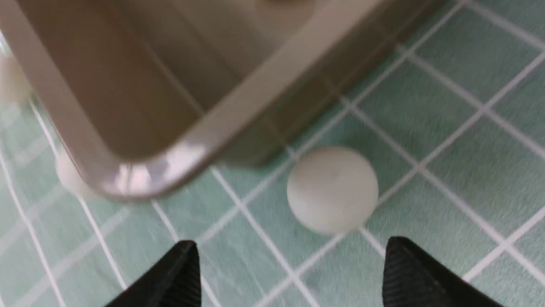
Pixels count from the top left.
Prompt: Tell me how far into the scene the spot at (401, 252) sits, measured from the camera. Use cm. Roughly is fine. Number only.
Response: 10

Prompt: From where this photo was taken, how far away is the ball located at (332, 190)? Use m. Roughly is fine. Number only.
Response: 0.19

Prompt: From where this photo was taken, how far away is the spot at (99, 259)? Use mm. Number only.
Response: 221

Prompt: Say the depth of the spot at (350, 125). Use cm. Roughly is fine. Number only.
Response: 20

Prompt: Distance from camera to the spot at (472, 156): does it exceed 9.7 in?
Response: Nope

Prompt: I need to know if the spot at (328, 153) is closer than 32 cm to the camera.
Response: Yep

